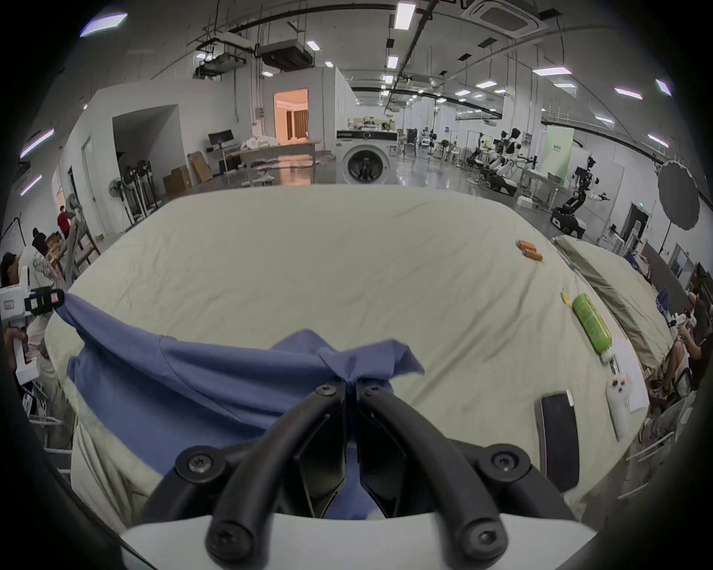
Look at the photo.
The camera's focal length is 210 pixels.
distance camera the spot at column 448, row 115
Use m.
Roughly 5.449 m from the viewpoint.
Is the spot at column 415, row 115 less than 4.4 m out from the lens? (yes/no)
no
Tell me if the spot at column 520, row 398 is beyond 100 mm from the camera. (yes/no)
yes
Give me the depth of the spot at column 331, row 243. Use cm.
Looks like 48.3 cm.
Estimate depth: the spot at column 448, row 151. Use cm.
I'd estimate 631.5 cm.
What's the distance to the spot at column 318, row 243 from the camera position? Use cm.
47.9 cm, roughly.
